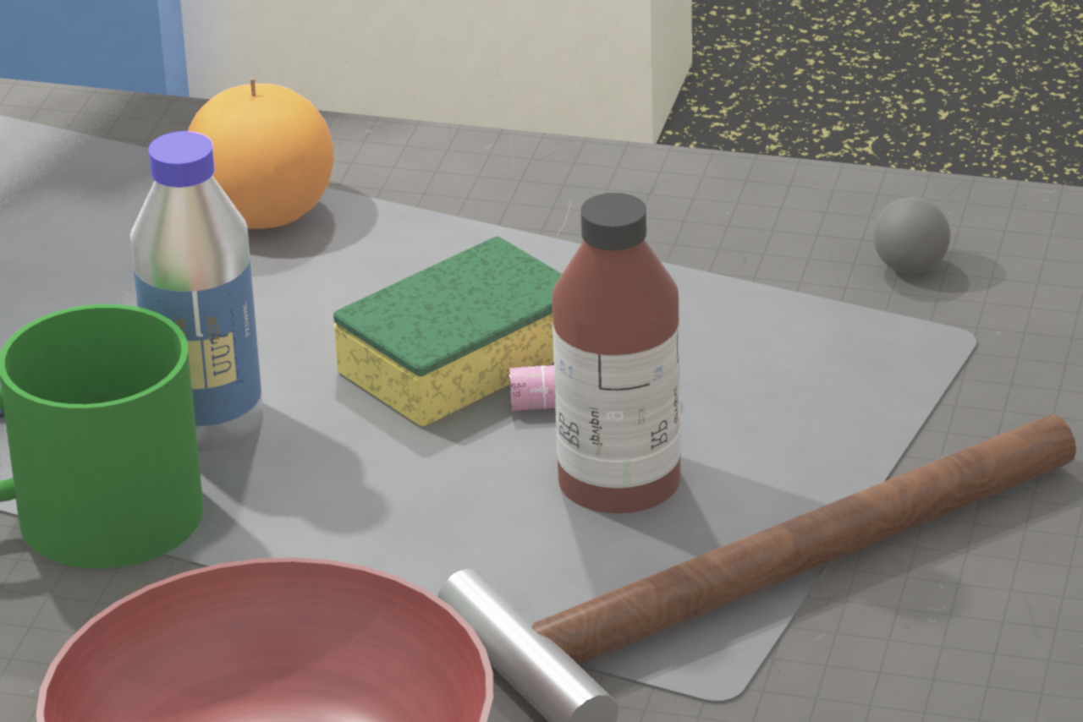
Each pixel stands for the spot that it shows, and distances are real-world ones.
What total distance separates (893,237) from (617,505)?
0.25 meters

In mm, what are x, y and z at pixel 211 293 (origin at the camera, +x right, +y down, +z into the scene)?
(-156, -32, 1755)

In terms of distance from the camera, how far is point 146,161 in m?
2.04

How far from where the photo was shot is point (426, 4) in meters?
3.43

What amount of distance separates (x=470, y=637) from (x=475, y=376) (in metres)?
0.25

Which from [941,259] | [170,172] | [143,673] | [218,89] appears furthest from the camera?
[218,89]

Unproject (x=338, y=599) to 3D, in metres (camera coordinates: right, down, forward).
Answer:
(-0.090, 0.106, 1.640)

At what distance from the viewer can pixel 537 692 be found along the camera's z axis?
160.8 centimetres

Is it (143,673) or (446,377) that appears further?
(446,377)

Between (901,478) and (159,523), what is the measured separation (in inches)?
13.62

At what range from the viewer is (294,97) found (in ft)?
6.41

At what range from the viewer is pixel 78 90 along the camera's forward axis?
2112 mm

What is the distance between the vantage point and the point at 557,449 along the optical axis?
176.2 cm

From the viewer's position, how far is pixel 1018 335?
1870mm

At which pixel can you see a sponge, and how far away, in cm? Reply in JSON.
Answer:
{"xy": [449, 330], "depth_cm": 181.9}

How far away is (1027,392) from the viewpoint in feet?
5.99

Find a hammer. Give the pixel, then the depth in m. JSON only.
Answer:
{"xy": [733, 571], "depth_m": 1.672}

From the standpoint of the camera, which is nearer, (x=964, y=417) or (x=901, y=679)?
(x=901, y=679)

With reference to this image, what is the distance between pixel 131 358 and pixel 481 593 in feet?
0.73
